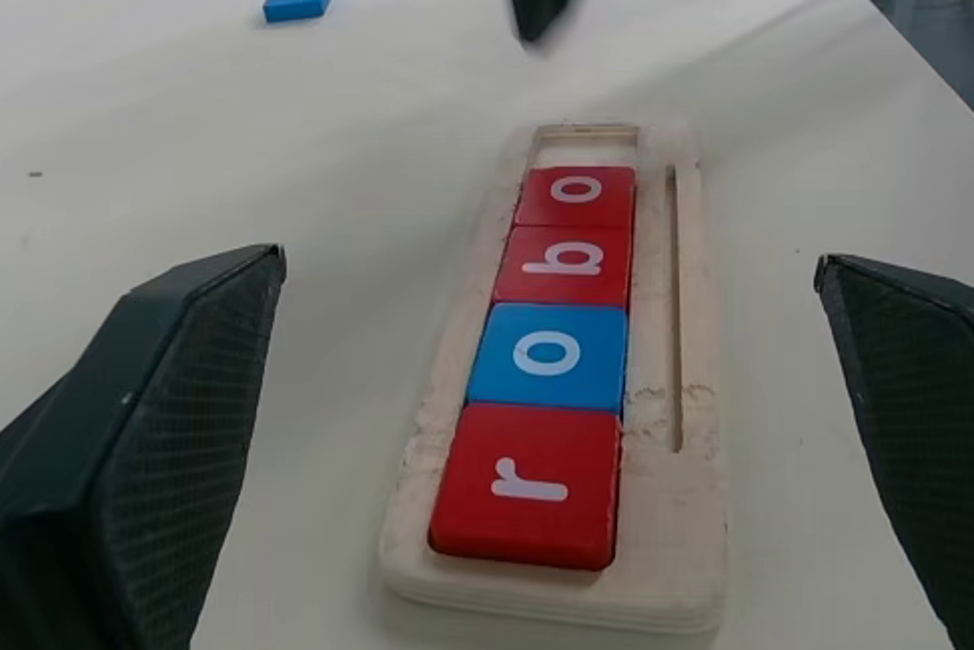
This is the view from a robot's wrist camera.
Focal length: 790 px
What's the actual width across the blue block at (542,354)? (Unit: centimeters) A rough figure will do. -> Just about 3 cm.
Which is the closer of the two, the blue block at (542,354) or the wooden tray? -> The wooden tray is the nearer one.
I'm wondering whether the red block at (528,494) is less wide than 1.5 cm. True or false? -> False
